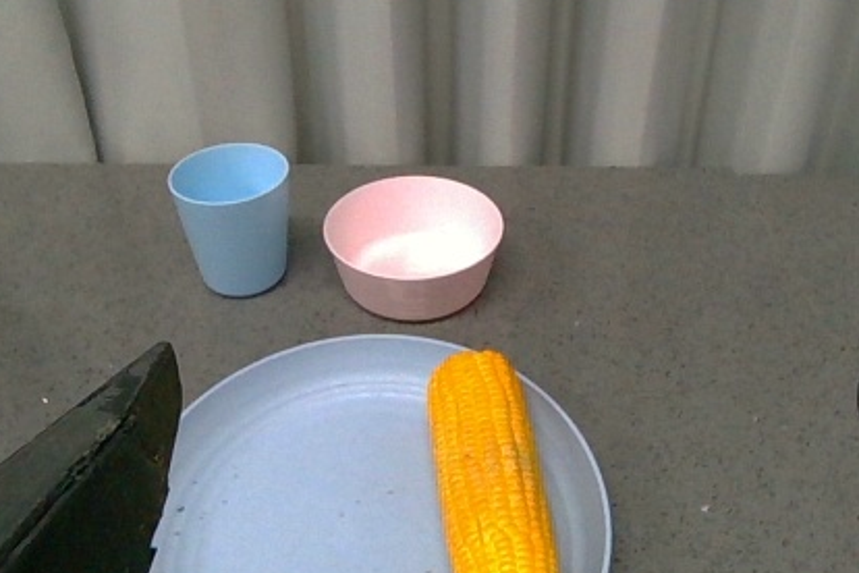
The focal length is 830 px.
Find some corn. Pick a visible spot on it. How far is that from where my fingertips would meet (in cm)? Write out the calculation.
Where the fingertips would meet: pixel (501, 364), depth ≈ 10.0 cm
Corn: pixel (488, 470), depth ≈ 36.6 cm
Ahead = object depth − fingertip depth = 36.6 − 10.0 = 26.6 cm
Right of the fingertips ≈ 1.5 cm
Down from the fingertips ≈ 10.7 cm
Total distance = √(ahead² + right² + down²) = √(26.6² + 1.5² + 10.7²) = 28.7 cm
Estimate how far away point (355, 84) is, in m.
0.687
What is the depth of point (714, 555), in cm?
38.2
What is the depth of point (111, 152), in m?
0.729
